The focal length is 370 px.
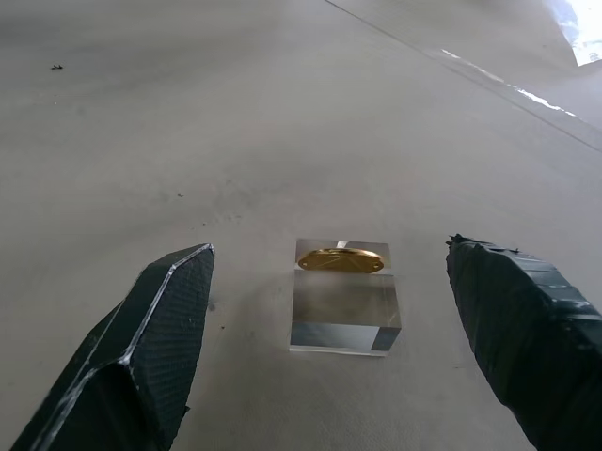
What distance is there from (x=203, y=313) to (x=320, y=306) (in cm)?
3.4

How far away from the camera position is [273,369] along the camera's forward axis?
110mm

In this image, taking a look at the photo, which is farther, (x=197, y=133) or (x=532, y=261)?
(x=197, y=133)

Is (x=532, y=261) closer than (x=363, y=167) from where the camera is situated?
Yes

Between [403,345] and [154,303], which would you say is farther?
[403,345]

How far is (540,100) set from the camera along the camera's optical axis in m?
0.24

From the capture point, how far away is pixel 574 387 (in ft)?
0.20

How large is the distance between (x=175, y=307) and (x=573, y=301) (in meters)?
0.07

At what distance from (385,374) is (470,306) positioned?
39mm

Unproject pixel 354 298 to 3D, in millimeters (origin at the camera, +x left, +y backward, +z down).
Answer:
(-17, -112, 21)

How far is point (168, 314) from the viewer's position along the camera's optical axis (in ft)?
0.23

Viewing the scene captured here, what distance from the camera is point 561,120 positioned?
0.23 meters

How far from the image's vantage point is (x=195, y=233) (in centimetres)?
14.2

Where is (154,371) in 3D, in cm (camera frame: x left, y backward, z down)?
(2.4, -6.4, 2.5)

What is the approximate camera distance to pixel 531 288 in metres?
0.07

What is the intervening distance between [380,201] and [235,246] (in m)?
0.07

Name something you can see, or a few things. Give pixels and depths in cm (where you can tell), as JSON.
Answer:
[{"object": "gold coin", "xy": [340, 259], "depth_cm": 11.8}, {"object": "small clear block", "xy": [341, 309]}]

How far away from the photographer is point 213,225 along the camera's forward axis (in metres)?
0.15
